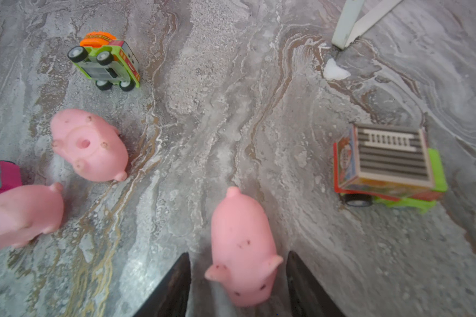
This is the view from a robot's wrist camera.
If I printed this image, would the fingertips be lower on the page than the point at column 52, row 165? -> Yes.
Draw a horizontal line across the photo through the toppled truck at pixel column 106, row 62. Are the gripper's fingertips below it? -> Yes.
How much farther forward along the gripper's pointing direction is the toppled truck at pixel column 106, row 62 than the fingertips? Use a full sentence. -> The fingertips would draw level with the toppled truck at pixel column 106, row 62 after a forward move of 84 mm.
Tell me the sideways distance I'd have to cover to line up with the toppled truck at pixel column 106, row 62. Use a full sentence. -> The side offset from the fingertips to the toppled truck at pixel column 106, row 62 works out to 95 mm to the left.
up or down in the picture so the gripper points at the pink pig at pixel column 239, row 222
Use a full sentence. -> To line up on the pink pig at pixel column 239, row 222, the camera view shows the gripper should go up.
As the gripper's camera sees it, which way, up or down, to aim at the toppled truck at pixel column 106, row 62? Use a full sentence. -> To point straight at the toppled truck at pixel column 106, row 62, the robot's hand shifts in its camera picture up.
